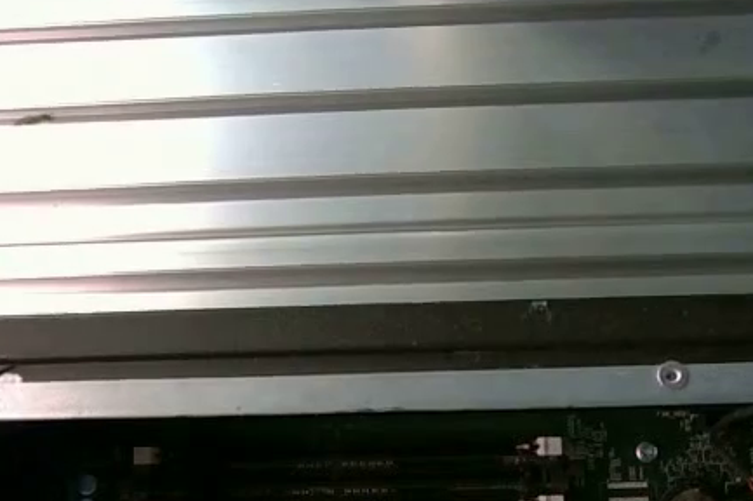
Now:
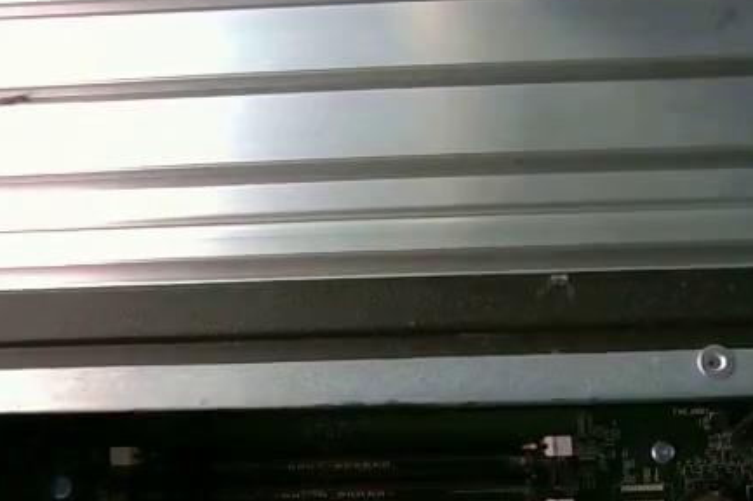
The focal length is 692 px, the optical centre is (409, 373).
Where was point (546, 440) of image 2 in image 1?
[538, 441]
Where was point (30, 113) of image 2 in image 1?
[55, 132]
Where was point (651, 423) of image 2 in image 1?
[636, 425]
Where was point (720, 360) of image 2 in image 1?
[676, 374]
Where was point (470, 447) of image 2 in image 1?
[467, 447]
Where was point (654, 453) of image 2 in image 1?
[639, 452]
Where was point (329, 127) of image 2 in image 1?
[335, 146]
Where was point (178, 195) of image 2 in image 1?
[192, 210]
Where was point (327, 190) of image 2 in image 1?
[333, 205]
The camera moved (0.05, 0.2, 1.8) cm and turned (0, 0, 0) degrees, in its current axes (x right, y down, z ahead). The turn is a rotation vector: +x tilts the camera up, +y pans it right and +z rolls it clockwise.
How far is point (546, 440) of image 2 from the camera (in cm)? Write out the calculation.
Match in image 1: (538, 441)
Lens distortion: small
Without the rotation = (538, 441) rotated by (0, 0, 0) degrees = (538, 441)
Parallax in x = 538 - 546 = -8 px, too small to triangulate
Estimated depth ≈ 23.2 cm
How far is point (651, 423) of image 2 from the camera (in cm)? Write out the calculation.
Match in image 1: (636, 425)
Lens distortion: small
Without the rotation = (636, 425) rotated by (0, 0, 0) degrees = (636, 425)
Parallax in x = 636 - 651 = -15 px
Pixels from centre = 636 - 409 = 227 px
Depth = (focal length · move right - pixels from centre · move ahead) / parallax = (692 · 0.05 - 227 · 1.8) / (-15) = (34.6 - 408.6) / (-15) = -374 / (-15) = 24.9 cm
